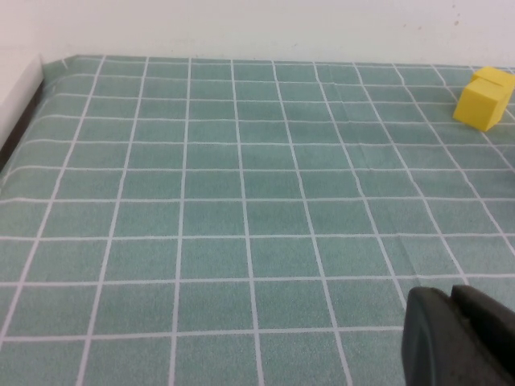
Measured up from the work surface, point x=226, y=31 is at 3 centimeters.
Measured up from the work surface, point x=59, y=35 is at 2 centimeters.
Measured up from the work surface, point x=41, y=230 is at 0 centimeters.
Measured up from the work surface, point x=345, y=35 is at 3 centimeters.
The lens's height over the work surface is 25 centimeters.
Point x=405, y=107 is 0 centimeters above the work surface.
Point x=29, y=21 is 3 centimeters above the work surface.
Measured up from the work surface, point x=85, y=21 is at 3 centimeters.
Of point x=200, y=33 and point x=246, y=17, point x=246, y=17 is higher.
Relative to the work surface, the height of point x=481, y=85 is 4 centimeters.
